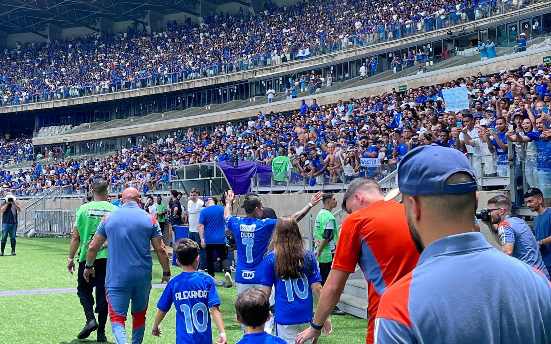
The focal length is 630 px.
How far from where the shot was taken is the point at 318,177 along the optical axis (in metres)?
18.7

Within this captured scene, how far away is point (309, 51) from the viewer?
40625 millimetres

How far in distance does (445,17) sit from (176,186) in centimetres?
1651

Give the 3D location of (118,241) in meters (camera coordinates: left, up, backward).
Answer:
(1.73, -0.77, -6.90)

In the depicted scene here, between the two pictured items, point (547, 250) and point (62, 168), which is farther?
point (62, 168)

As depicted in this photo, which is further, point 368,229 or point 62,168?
point 62,168

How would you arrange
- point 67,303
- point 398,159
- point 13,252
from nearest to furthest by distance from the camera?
1. point 67,303
2. point 398,159
3. point 13,252

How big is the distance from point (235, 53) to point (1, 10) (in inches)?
1242

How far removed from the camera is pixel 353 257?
3975mm

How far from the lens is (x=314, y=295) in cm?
1166

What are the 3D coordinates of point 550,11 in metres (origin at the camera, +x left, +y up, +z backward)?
(-11.82, 6.89, -26.92)

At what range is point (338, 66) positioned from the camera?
1502 inches

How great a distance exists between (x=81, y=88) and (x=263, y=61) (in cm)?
2037

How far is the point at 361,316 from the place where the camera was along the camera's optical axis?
31.5 ft

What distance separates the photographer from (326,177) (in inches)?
719

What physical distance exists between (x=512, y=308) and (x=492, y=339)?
0.12m

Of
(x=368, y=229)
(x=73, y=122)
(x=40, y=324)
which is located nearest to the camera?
(x=368, y=229)

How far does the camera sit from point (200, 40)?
55.1 meters

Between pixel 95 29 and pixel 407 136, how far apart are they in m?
59.3

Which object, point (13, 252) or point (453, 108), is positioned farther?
point (13, 252)

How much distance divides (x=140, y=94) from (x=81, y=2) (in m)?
15.1

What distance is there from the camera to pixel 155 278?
14.2 meters

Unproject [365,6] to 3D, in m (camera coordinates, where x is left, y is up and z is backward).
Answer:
(-5.84, 10.74, -40.72)
